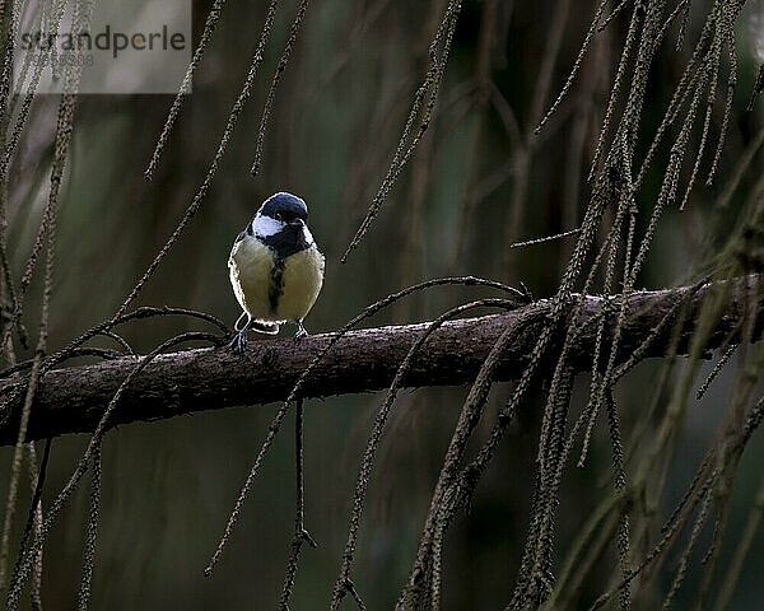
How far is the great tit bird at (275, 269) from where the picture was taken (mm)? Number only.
1213

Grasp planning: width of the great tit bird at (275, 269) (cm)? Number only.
6.0

